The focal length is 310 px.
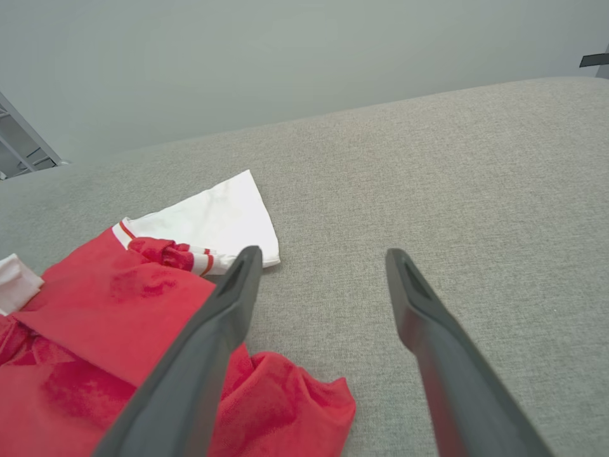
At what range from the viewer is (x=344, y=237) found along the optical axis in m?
0.24

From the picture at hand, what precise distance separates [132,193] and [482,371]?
14.98 inches

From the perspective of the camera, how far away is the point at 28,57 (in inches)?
23.18

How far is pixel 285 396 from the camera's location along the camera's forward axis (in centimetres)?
14.8

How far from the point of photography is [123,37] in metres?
0.55

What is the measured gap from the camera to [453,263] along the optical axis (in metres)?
0.21

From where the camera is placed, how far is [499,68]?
0.53 metres

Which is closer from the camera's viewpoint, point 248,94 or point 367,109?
point 367,109

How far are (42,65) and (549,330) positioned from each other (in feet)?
2.85

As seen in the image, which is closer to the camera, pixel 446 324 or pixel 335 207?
pixel 446 324

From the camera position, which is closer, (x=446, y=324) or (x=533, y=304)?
(x=446, y=324)

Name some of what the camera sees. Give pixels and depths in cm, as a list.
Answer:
- garment [97, 317]: 16.2 cm

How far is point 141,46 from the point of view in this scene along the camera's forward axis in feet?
1.83

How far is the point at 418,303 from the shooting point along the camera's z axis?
0.08 m

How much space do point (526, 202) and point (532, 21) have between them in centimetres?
44.5

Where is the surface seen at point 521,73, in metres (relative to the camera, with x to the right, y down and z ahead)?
(0.390, -0.278, 0.537)

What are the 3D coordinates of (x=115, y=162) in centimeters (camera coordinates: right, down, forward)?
(-26.6, -9.2, 43.9)

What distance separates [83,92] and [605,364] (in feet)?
2.82
